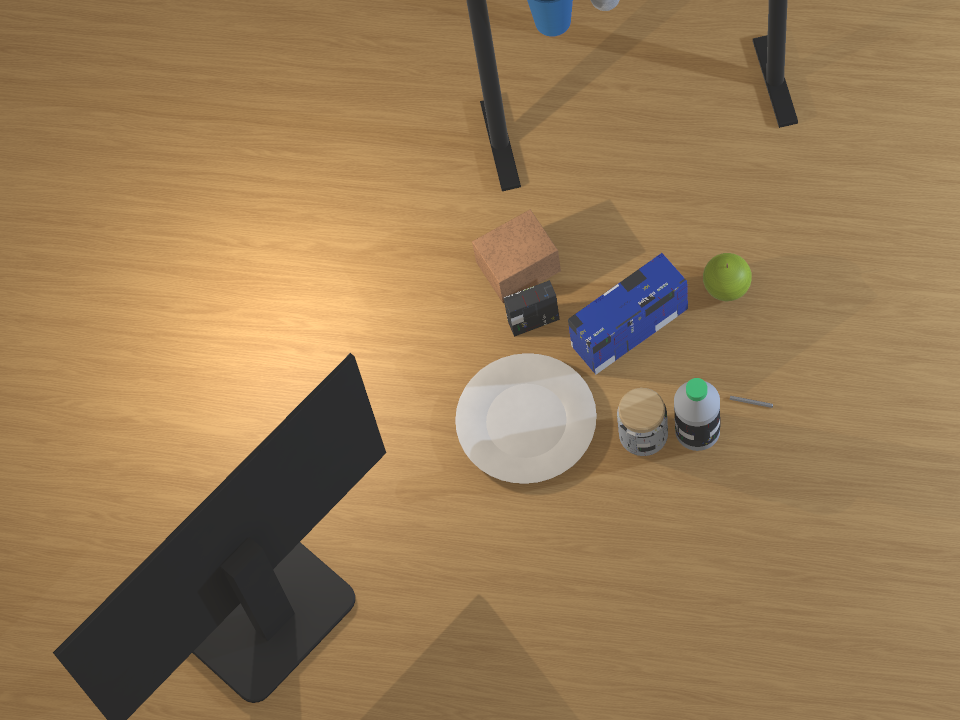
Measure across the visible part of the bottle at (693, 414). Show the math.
Physical span ≈ 6.3 cm
Edge pixels: (674, 414), (719, 414)
Apparent span = 719 − 674 = 45 px
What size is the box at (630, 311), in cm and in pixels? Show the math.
Physical span ≈ 18.8 cm
Edge pixels: (576, 350), (681, 276)
Apparent span = √((681 − 576)² + (350 − 276)²) = 128 px
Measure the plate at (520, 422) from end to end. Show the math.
Physical span ≈ 20.3 cm
Edge pixels: (477, 466), (573, 370)
Apparent span = √((573 − 477)² + (466 − 370)²) = 136 px
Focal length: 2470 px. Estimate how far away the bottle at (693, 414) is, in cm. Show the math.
Distance from the camera = focal length × physical span / apparent span = 2470 × 6.3 / 45 = 345.8 cm
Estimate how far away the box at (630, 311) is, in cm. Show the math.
Distance from the camera = focal length × physical span / apparent span = 2470 × 18.8 / 128 = 362.8 cm
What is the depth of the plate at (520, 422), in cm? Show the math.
Distance from the camera = focal length × physical span / apparent span = 2470 × 20.3 / 136 = 368.7 cm
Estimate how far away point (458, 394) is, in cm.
363.5
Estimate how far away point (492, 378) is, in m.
3.628
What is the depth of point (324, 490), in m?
3.377
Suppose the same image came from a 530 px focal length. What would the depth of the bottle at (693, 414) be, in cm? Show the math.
Distance from the camera = focal length × physical span / apparent span = 530 × 6.3 / 45 = 74.2 cm
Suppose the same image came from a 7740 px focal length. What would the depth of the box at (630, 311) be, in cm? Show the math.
Distance from the camera = focal length × physical span / apparent span = 7740 × 18.8 / 128 = 1136.8 cm
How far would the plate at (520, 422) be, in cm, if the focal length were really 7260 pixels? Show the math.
Distance from the camera = focal length × physical span / apparent span = 7260 × 20.3 / 136 = 1083.7 cm
